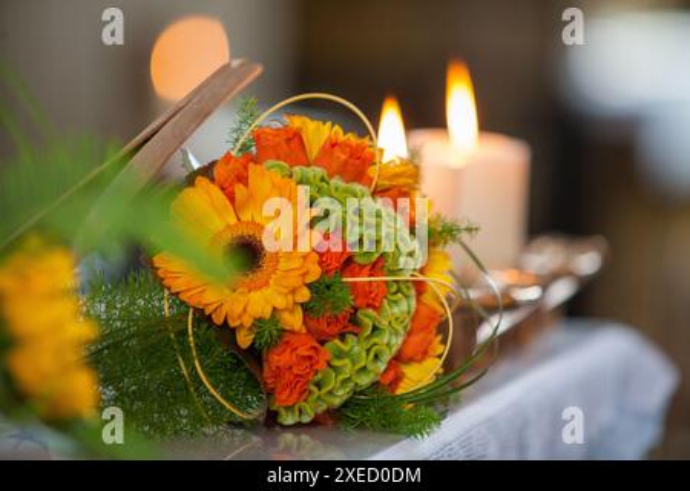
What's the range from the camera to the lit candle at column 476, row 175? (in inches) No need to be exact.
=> 48 inches
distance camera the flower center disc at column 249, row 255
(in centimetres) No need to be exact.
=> 80 centimetres
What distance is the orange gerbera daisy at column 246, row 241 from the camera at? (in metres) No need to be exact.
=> 0.80 metres
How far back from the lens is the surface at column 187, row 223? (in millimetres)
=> 792 millimetres
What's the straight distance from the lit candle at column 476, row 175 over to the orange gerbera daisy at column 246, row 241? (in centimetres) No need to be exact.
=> 44 centimetres
